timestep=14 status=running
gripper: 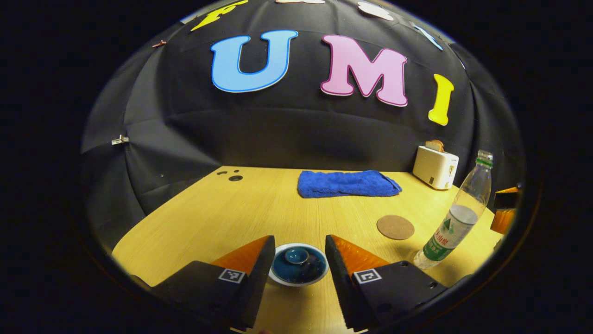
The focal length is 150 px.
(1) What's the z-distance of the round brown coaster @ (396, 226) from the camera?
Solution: approx. 259 mm
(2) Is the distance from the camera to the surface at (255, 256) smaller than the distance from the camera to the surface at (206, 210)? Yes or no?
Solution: yes
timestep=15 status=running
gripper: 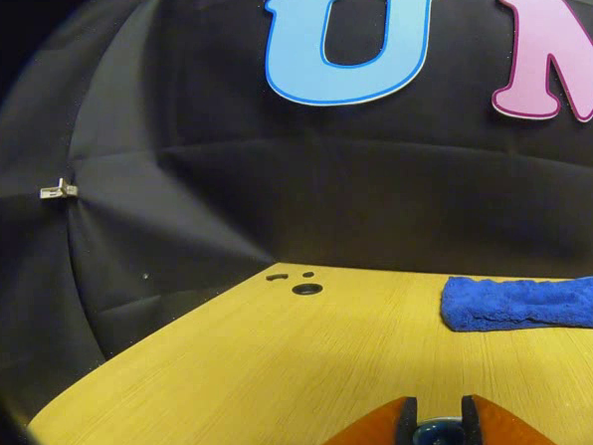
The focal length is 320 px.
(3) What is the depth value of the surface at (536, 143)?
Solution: approx. 390 mm
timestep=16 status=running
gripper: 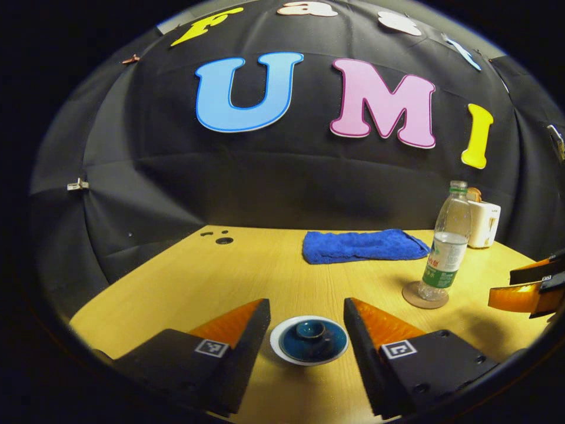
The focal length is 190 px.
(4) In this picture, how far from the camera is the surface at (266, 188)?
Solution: approx. 567 mm
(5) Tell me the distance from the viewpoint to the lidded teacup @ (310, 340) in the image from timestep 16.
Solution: approx. 141 mm
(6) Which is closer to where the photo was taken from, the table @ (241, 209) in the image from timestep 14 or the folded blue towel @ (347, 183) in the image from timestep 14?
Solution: the table
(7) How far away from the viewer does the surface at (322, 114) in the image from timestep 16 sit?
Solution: approx. 443 mm
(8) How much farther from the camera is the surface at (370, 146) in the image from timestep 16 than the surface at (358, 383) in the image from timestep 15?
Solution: 188 mm
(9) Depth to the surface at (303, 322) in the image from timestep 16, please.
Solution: approx. 163 mm
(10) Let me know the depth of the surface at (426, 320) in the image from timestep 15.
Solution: approx. 392 mm
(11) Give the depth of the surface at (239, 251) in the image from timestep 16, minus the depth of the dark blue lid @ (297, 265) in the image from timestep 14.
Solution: 343 mm
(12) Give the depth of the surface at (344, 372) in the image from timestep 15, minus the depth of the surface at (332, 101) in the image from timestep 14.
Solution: -143 mm
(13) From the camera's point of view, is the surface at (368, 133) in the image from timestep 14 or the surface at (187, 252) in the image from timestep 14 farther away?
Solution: the surface at (368, 133) in the image from timestep 14
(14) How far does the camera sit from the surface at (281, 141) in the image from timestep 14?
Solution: approx. 542 mm
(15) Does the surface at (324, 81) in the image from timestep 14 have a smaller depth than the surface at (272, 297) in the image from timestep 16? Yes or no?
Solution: no
